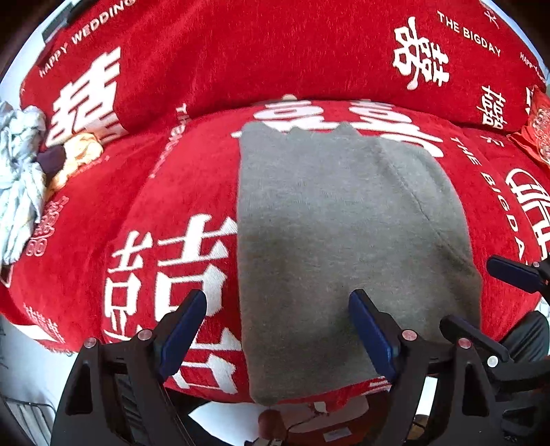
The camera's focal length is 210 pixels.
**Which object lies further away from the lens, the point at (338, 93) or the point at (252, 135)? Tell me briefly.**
I think the point at (338, 93).

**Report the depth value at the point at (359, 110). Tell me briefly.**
Roughly 37.2 centimetres from the viewpoint.

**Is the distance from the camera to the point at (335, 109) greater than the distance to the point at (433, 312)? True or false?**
true

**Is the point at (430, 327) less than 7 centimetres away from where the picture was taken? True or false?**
false

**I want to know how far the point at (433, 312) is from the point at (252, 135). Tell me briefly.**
Roughly 24.6 centimetres.

